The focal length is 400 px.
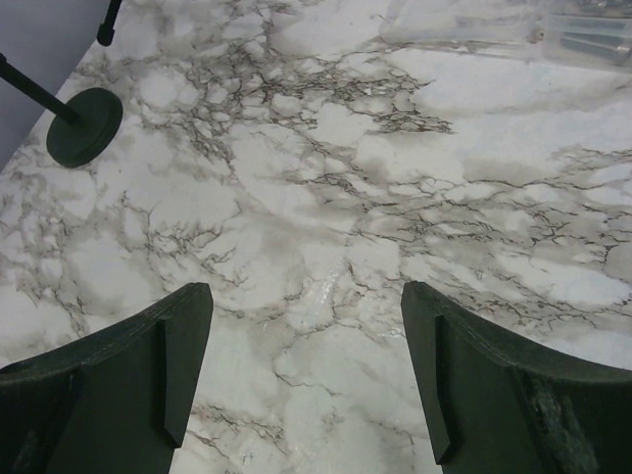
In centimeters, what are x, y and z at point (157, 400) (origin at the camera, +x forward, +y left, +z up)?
(10.2, 4.0, -4.2)

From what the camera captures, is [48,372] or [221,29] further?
[221,29]

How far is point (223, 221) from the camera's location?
0.369 metres

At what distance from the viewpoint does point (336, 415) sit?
0.884ft

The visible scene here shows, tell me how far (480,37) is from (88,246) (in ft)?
1.416

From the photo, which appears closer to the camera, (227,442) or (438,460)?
(438,460)

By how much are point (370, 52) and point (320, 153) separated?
0.375 feet

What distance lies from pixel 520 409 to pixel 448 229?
23.7 cm

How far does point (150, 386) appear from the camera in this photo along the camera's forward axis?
9.8cm

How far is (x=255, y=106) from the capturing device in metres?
0.410

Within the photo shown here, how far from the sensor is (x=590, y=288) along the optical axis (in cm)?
24.1

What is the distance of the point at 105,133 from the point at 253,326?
31.5cm

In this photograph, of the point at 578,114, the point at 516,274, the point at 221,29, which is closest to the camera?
the point at 516,274

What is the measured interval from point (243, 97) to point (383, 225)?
0.718ft

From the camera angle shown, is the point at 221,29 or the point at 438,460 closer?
the point at 438,460

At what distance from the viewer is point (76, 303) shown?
1.314ft

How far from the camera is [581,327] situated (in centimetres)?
23.6

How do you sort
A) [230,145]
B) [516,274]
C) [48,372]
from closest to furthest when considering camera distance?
[48,372], [516,274], [230,145]

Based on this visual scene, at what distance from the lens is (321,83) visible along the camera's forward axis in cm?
38.9

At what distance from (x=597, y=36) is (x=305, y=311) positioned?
0.975 feet

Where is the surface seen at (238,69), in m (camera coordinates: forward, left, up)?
(0.441, 0.085, 0.183)

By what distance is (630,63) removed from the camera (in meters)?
0.282

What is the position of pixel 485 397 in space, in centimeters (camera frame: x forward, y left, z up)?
(7.6, -3.3, -3.1)
